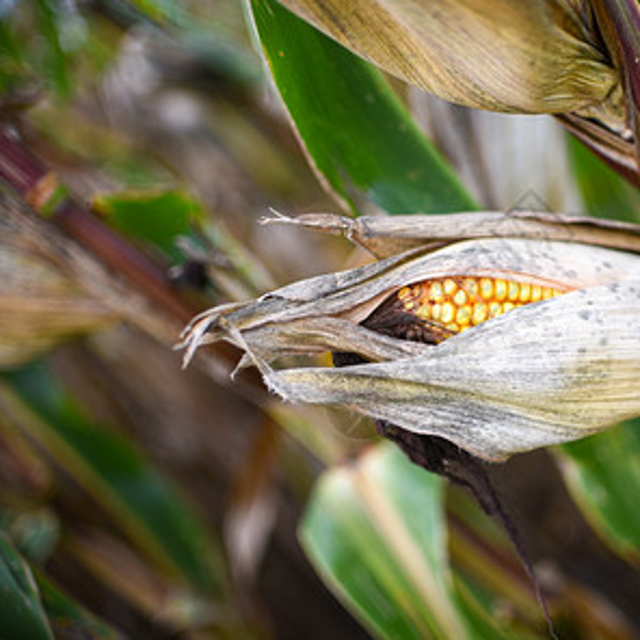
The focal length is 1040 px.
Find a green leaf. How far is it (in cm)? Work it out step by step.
Pixel: (115, 478)
Endpoints: (9, 372), (219, 582)
Span in pixels = √((219 - 9)² + (582 - 372)²) = 297 px
Real span ≈ 19.6 cm
Depth = focal length · real span / span in pixels = 1040 · 19.6 / 297 = 68.6 cm
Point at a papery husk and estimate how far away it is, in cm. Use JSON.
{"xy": [515, 351], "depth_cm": 35.3}
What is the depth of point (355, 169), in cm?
45.5
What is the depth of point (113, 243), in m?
0.47
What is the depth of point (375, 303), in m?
0.37
